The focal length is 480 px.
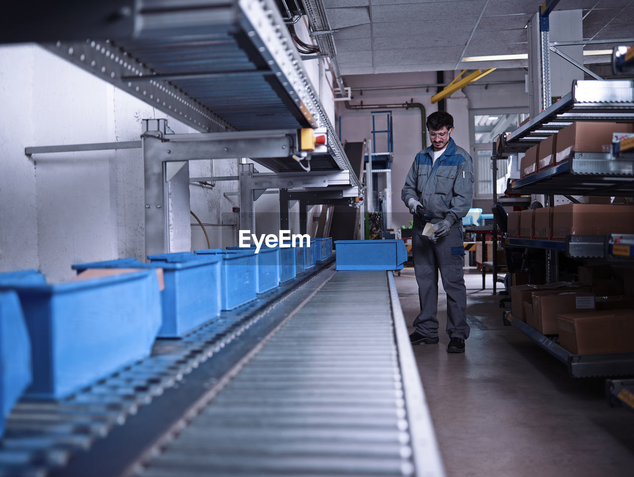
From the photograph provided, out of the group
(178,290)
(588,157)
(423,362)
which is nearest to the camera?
(178,290)

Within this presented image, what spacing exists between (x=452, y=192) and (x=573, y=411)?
5.12ft

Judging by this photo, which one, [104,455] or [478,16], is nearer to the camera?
[104,455]

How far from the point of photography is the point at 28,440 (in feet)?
2.42

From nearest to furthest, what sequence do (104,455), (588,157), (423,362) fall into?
(104,455) < (588,157) < (423,362)

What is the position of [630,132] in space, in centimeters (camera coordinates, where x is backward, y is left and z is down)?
(-246, -161, -54)

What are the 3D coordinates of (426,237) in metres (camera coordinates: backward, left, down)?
(-3.47, -0.79, -0.01)

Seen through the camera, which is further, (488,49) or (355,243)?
(488,49)

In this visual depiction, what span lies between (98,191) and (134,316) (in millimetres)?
3786

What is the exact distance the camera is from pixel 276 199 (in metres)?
9.23

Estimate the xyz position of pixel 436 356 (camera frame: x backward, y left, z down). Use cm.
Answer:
(-351, -87, 86)

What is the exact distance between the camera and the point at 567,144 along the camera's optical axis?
8.68 ft

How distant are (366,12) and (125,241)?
3.80m

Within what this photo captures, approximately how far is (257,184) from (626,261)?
2.51m

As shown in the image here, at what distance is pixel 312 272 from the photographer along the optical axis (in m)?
3.36

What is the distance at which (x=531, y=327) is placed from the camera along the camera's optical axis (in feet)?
11.0

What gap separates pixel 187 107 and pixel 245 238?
1886 mm

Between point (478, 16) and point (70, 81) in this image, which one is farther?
point (478, 16)

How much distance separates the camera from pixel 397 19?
5.90m

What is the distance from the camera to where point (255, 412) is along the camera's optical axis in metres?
0.92

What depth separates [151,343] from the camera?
1.21m

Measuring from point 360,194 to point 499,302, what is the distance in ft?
8.18

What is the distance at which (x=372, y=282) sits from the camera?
9.37 ft
